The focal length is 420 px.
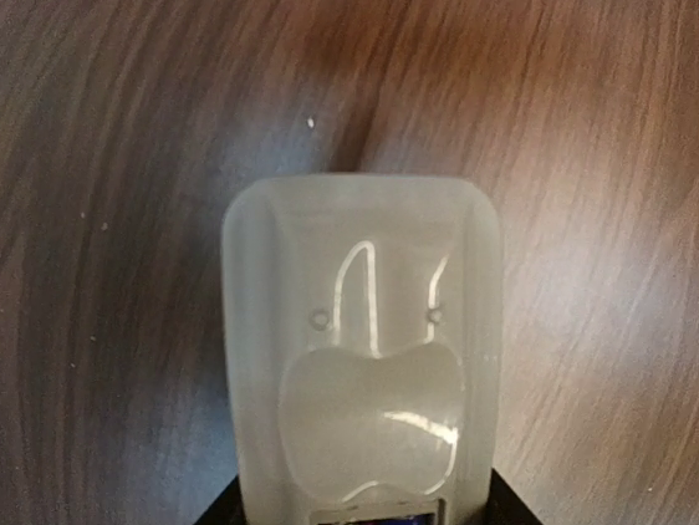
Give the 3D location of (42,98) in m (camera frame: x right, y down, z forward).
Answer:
(-0.094, -0.050, 0.098)

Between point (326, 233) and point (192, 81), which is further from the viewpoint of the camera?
point (192, 81)

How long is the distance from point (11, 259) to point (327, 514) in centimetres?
11.3

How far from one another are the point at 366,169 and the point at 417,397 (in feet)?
0.18

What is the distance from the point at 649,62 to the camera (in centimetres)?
9.6

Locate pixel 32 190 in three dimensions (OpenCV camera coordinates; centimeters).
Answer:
(-9.3, -2.1, 9.8)

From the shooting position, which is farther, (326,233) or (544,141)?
(544,141)

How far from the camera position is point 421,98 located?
97 mm

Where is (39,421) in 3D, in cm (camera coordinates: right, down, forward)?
(-9.6, 4.8, 9.8)

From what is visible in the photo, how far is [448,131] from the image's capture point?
97 mm

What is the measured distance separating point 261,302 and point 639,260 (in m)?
0.10

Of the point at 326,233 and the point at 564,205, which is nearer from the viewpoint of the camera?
the point at 326,233

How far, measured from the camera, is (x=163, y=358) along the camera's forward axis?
9.8 centimetres

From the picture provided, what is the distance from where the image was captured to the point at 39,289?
0.10 m

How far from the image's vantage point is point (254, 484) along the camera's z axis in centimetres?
6.6

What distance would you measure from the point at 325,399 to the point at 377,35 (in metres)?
0.09

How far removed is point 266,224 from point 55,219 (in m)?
0.08

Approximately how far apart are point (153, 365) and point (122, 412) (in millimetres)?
18

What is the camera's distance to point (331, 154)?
97mm

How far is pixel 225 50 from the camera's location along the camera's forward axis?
0.10 m

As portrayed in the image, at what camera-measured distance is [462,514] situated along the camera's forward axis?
6.9 centimetres
